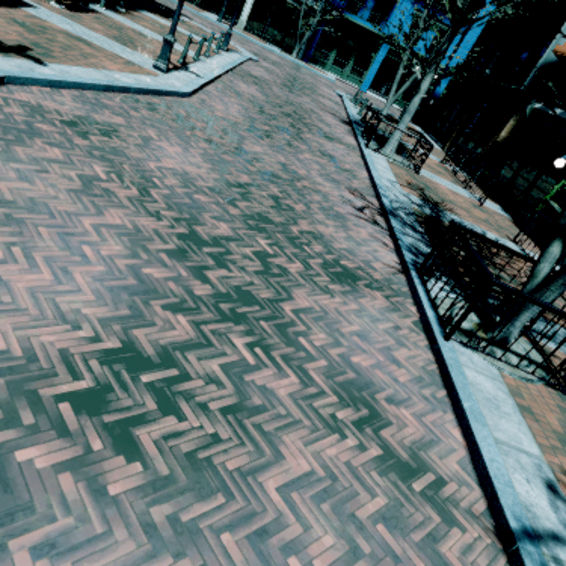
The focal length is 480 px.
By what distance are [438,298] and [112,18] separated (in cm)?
1509

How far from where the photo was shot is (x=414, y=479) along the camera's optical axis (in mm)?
4266

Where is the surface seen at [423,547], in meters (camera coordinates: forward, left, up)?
(3.69, -1.05, -2.00)

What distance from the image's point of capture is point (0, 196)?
497 cm

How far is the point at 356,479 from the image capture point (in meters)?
3.96

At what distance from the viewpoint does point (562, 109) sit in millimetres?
18690

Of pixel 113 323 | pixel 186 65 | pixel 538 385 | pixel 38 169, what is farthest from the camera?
pixel 186 65

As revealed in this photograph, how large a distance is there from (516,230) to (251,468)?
15.1 meters

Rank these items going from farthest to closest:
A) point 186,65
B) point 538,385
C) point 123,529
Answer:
point 186,65 → point 538,385 → point 123,529

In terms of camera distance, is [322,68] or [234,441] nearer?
[234,441]

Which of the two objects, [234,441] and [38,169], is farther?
[38,169]

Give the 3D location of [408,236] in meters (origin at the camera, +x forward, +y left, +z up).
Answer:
(9.96, -2.52, 0.94)

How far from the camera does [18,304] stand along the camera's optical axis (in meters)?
3.84

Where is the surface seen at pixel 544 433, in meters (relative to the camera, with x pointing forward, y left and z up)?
(5.72, -2.99, -1.74)

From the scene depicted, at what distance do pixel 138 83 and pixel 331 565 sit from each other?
10306 millimetres

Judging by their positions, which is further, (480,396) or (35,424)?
(480,396)

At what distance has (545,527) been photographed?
4302mm

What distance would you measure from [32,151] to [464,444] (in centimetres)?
620

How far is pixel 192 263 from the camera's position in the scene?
5596 mm

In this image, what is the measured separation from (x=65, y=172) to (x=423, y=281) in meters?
5.53

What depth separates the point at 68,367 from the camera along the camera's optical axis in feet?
11.6

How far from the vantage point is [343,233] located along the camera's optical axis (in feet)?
28.9

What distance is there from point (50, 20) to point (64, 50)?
8.50ft
